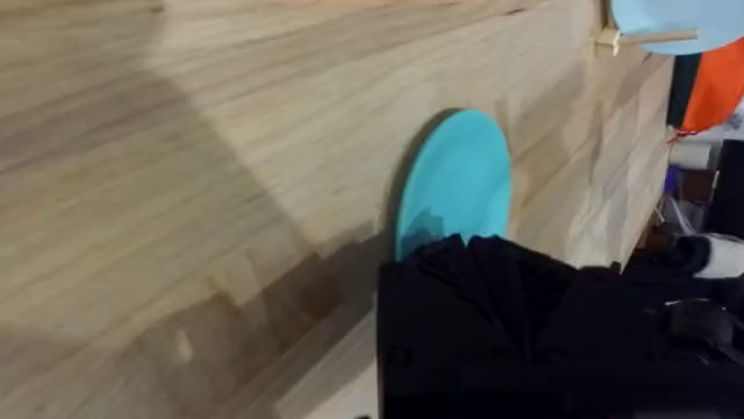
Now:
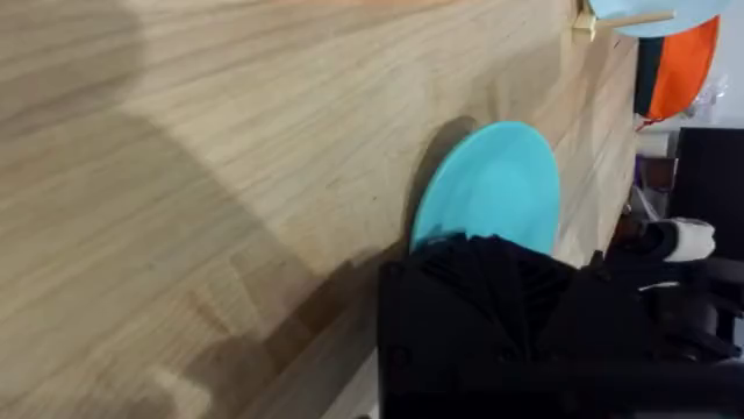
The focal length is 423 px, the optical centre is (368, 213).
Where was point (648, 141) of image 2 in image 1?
[687, 151]
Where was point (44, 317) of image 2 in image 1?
[97, 289]
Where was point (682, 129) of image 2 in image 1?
[726, 141]
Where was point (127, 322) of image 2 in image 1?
[158, 298]
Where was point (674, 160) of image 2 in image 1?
[715, 172]
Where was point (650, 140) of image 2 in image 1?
[689, 150]
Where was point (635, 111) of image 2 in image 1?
[668, 122]
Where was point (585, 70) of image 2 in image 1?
[608, 83]
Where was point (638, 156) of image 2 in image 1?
[674, 167]
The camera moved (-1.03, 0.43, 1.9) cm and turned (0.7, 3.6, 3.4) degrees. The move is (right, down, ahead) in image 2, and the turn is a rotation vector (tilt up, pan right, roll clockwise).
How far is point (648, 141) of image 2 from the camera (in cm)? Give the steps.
Same point in image 1: (687, 151)
Lens distortion: small
Without the rotation = (687, 151) rotated by (-0.7, -3.6, -3.4) degrees = (643, 142)
Shift in x = 643 - 648 = -5 px, too small to triangulate
Depth by eye ≈ 202.2 cm
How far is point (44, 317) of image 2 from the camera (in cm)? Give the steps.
Same point in image 1: (97, 289)
Lens distortion: small
Without the rotation = (97, 289) rotated by (-0.7, -3.6, -3.4) degrees = (63, 315)
Shift in x = 63 - 44 = 19 px
Pixels from centre = 63 - 368 = -305 px
Depth = (focal length · move right - pixels from centre · move ahead) / shift = (423 · (-1.03) - (-305) · 1.9) / 19 = (-435.69 - (-579.5)) / 19 = 143.81 / 19 = 7.6 cm
